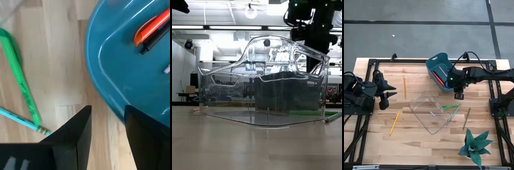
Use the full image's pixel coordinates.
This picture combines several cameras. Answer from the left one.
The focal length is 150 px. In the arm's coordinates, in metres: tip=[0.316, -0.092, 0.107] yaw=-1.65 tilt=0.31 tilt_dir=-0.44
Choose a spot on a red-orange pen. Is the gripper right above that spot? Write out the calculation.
Red-orange pen: pixel (161, 21)
Where the gripper would land: (93, 92)
Offset right in the picture ~ 0.092 m
Offset up in the picture ~ 0.101 m
Picture right, in the arm's axes = (cos(yaw), sin(yaw)) = (cos(-1.65), sin(-1.65)) = (-0.079, -0.997)
Picture up, in the arm's axes = (-sin(yaw), cos(yaw)) = (0.997, -0.079)
Move = offset right * picture right + offset up * picture up = 0.092 * (-0.079, -0.997) + 0.101 * (0.997, -0.079) = (0.093, -0.100) m
Target = tip + move = (0.316, -0.092) + (0.093, -0.100) = (0.409, -0.192) m
Distance to move = sqrt(0.093**2 + (-0.100)**2) = 0.137 m
Lined up (within 0.02 m)? 0.137 >= 0.02, so no
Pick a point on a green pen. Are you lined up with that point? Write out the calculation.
Green pen: pixel (20, 79)
Where the gripper would land: (93, 92)
Offset right in the picture ~ -0.100 m
Offset up in the picture ~ 0.018 m
Picture right, in the arm's axes = (cos(yaw), sin(yaw)) = (cos(-1.65), sin(-1.65)) = (-0.079, -0.997)
Picture up, in the arm's axes = (-sin(yaw), cos(yaw)) = (0.997, -0.079)
Move = offset right * picture right + offset up * picture up = -0.100 * (-0.079, -0.997) + 0.018 * (0.997, -0.079) = (0.026, 0.098) m
Target = tip + move = (0.316, -0.092) + (0.026, 0.098) = (0.342, 0.006) m
Distance to move = sqrt(0.026**2 + 0.098**2) = 0.101 m
Lined up (within 0.02 m)? 0.101 >= 0.02, so no
